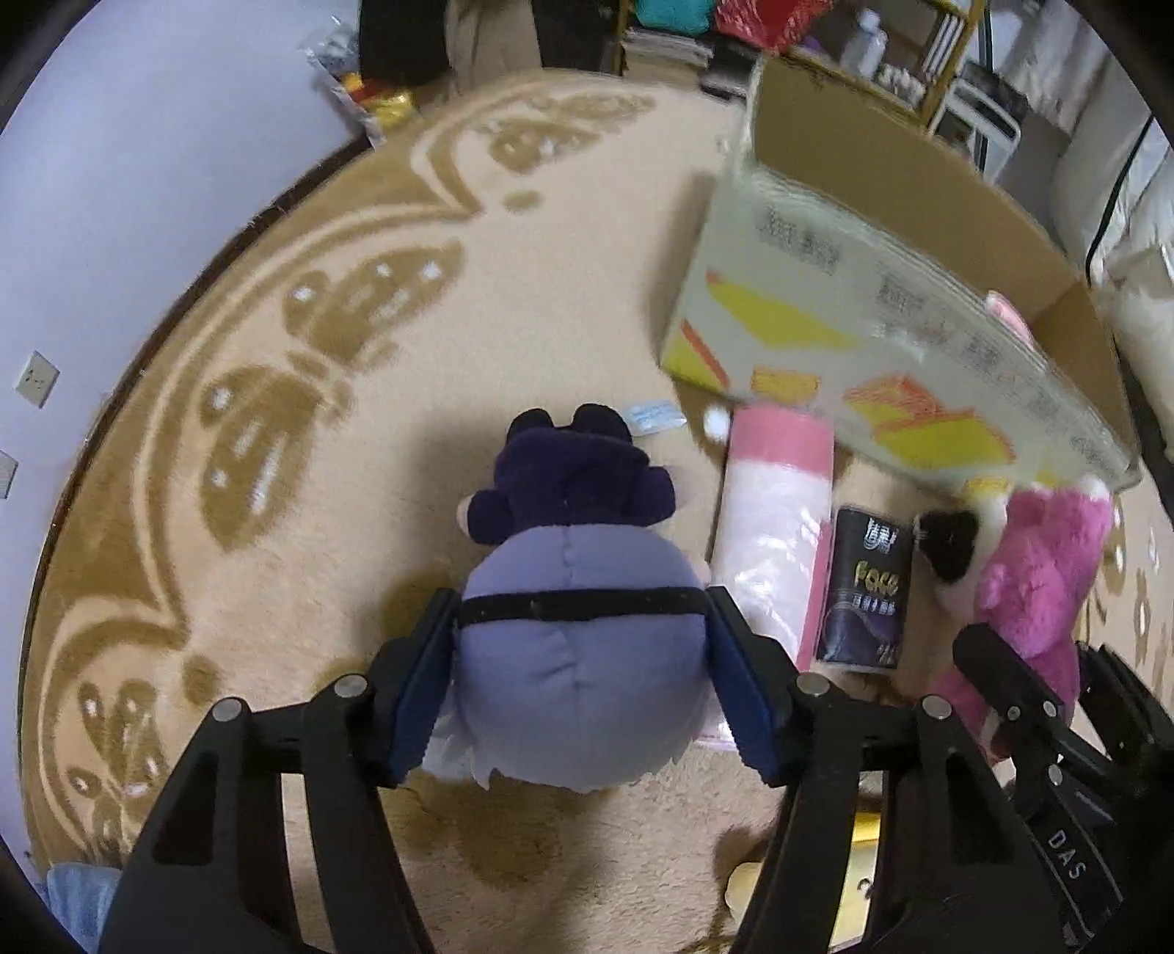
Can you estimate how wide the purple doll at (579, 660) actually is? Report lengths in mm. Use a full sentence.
The physical width of the purple doll at (579, 660) comes out to 55 millimeters.
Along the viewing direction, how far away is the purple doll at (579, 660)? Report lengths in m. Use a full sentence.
From where the picture was taken, the purple doll at (579, 660) is about 0.086 meters away.
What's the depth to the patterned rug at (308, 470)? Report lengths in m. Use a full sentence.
The range from the camera to the patterned rug at (308, 470) is 0.168 meters.
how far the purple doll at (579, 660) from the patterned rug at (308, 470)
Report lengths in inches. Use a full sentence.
The distance from the purple doll at (579, 660) to the patterned rug at (308, 470) is 5.8 inches.
